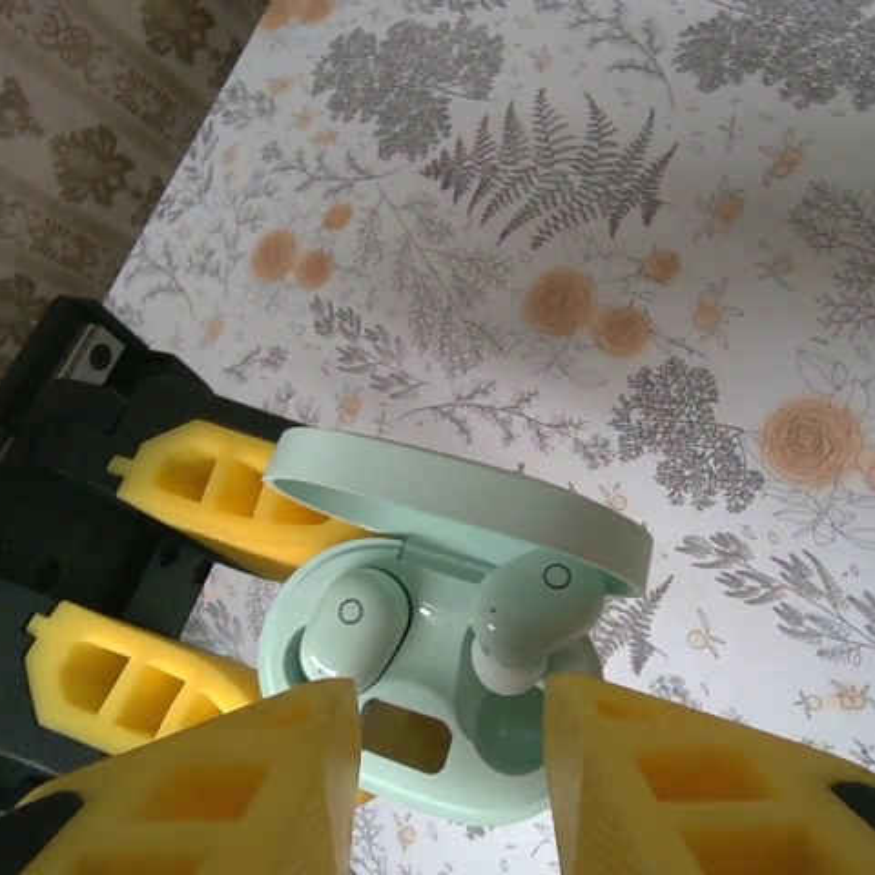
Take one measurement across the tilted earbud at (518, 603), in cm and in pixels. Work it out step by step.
True size ≈ 1.5 cm
Edge pixels: (491, 574), (559, 647)
Size in pixels = √((559 - 491)² + (647 - 574)²) = 100 px
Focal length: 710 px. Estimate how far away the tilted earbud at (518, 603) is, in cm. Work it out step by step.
Depth = focal length × true size / size in pixels = 710 × 1.5 / 100 = 10.7 cm
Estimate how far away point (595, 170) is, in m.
0.403
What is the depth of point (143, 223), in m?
0.649
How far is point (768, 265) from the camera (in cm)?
34.9
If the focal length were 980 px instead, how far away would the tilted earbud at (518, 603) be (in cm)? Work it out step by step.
Depth = focal length × true size / size in pixels = 980 × 1.5 / 100 = 14.7 cm
